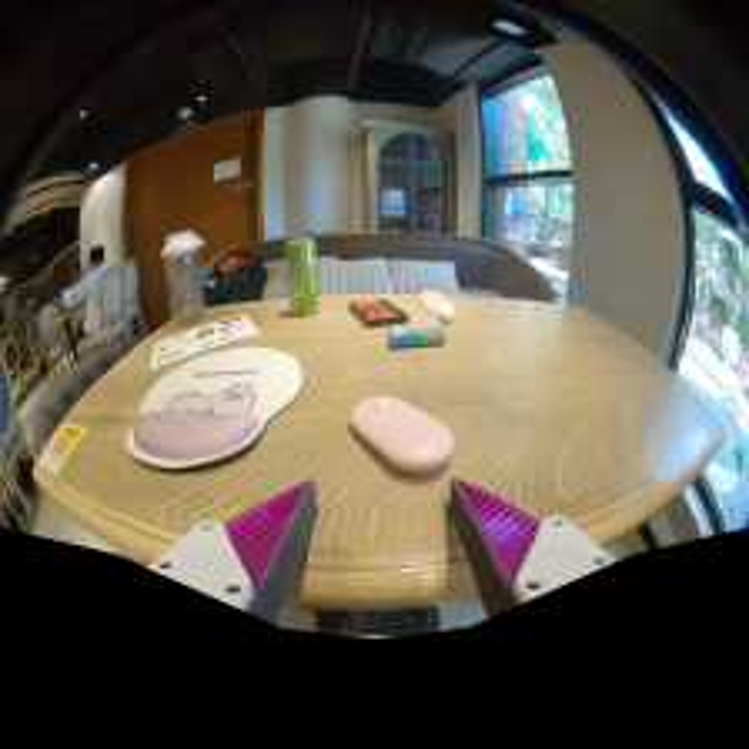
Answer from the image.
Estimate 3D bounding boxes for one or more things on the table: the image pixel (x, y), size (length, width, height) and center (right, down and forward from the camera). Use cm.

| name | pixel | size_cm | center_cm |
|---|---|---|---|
| pink computer mouse | [409, 439] | [9.5, 5.3, 2.0] | [2.2, 5.2, 24.7] |

